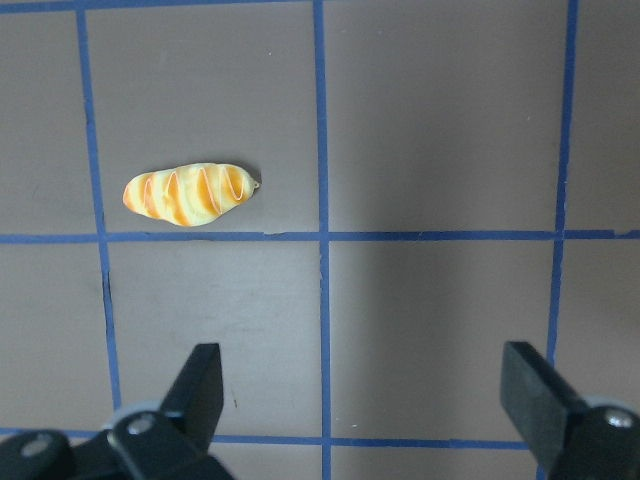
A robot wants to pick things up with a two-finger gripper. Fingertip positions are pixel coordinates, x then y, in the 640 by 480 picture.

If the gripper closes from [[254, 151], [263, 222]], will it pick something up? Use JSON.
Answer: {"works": false, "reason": "slips"}

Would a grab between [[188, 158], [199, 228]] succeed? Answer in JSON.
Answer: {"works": true}

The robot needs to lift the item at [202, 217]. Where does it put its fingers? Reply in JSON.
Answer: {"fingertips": [[184, 155], [202, 233]]}

